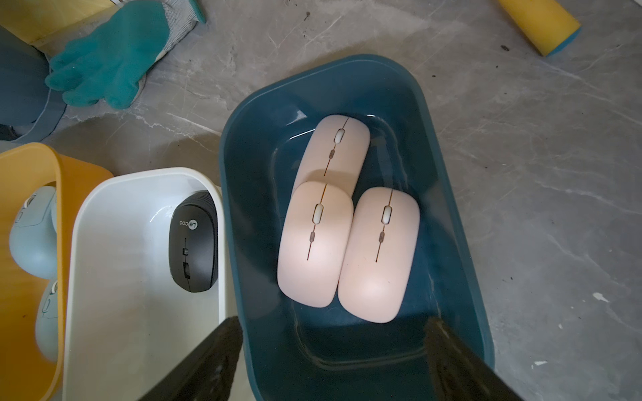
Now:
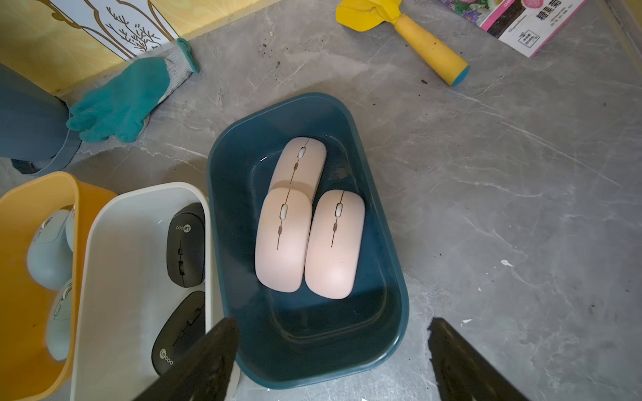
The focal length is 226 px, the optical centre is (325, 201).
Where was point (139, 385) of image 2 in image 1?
[141, 392]
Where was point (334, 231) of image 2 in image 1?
[380, 242]
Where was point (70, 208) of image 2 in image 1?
[55, 186]
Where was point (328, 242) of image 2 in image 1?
[372, 255]
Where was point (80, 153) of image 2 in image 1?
[66, 119]
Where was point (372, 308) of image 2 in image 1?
[420, 337]
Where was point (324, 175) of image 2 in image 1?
[366, 167]
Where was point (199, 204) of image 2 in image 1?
[207, 193]
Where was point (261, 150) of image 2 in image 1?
[285, 129]
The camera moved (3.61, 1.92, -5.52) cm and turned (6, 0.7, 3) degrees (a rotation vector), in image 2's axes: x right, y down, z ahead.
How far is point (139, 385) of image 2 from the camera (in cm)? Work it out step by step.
Match in image 1: (141, 392)
Lens distortion: small, but non-square pixels can throw off triangulation
Depth ≈ 27.0 cm
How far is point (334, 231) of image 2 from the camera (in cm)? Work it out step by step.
Match in image 1: (380, 242)
Lens distortion: small
With the camera's turn undone = (380, 242) rotated by (-6, -0.7, -3) degrees = (381, 264)
Shift in x = 381 - 334 = 47 px
Pixels from centre = 381 - 325 = 56 px
Depth = (focal length × move right - pixels from centre × move ahead) / shift = (226 × 3.61 - 56 × (-5.52)) / 47 = (815.86 - (-309.12)) / 47 = 1124.98 / 47 = 23.9 cm
